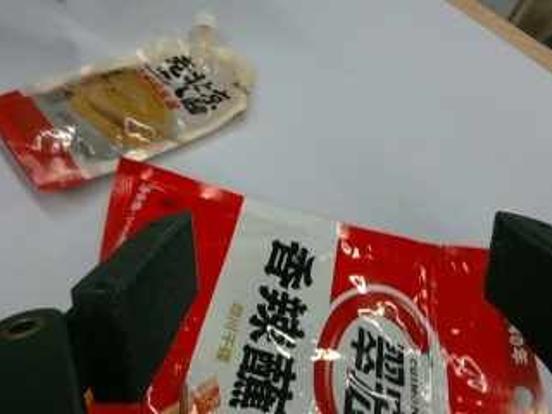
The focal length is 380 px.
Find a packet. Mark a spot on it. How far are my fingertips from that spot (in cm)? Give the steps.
Where the fingertips would meet: at (337, 235), depth ≈ 11.2 cm
Packet: at (131, 106), depth ≈ 22.2 cm
Ahead = object depth - fingertip depth = 22.2 - 11.2 = 11.0 cm
Right of the fingertips ≈ -11.3 cm
Down from the fingertips ≈ -6.9 cm
Total distance = √(ahead² + right² + down²) = √(11.0² + (-11.3)² + (-6.9)²) = 17.2 cm
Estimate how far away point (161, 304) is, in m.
0.076
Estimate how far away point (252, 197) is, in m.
0.221
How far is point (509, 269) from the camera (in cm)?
9.0
